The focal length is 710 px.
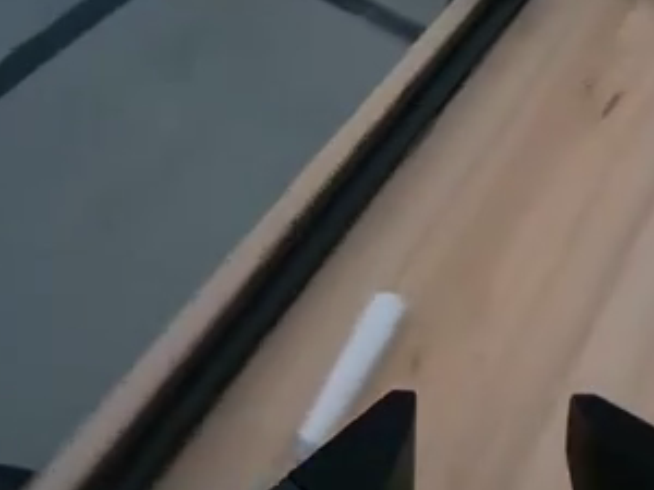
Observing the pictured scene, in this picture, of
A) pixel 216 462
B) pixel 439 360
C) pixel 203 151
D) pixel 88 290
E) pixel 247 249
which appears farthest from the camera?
pixel 203 151

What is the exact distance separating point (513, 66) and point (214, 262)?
968 millimetres

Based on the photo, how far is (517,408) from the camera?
0.313m

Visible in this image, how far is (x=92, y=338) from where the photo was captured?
1254mm

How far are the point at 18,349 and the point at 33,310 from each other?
0.242 feet

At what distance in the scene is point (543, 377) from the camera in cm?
32.1

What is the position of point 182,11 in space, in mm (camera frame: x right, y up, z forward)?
(-316, 522, 1713)

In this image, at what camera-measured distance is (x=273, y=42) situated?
5.464ft

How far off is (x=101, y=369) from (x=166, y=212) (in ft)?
1.076

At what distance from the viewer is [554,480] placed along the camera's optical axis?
0.964ft

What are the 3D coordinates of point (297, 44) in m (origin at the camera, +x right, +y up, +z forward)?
(-0.058, 0.448, 1.665)

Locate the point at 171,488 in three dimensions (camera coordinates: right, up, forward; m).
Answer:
(-0.063, -0.100, 0.295)

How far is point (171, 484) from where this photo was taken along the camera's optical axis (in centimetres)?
29.6

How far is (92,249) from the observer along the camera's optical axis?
4.436ft

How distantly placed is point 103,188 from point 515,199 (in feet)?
3.854

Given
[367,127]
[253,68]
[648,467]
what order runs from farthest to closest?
[253,68] > [367,127] > [648,467]

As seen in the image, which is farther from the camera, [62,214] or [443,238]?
[62,214]

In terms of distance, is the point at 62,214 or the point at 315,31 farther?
the point at 315,31

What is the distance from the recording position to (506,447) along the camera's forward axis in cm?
30.2

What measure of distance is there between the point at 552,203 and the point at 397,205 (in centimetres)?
8.6

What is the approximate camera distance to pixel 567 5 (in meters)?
0.469

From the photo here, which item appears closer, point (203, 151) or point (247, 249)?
point (247, 249)

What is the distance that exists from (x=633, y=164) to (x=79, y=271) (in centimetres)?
111.7
